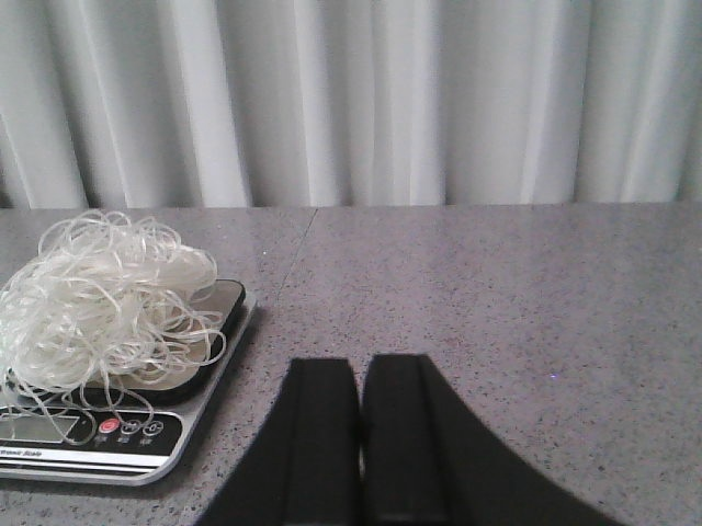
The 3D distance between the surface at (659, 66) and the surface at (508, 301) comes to 348 millimetres.
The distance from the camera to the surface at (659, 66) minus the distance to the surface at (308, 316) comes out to 122 millimetres.
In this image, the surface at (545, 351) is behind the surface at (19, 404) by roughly 58 millimetres.
